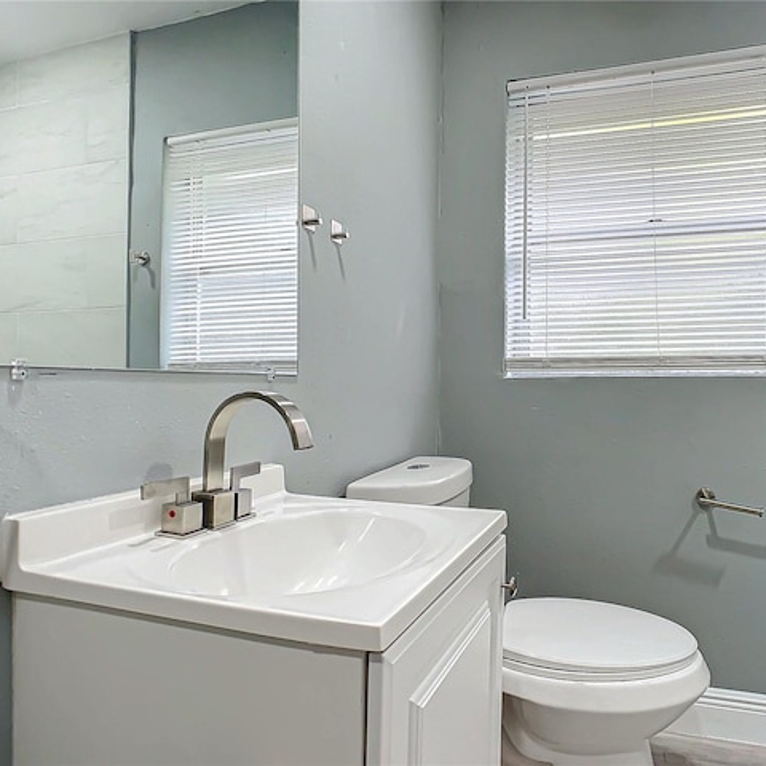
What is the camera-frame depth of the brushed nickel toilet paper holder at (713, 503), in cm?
175.1
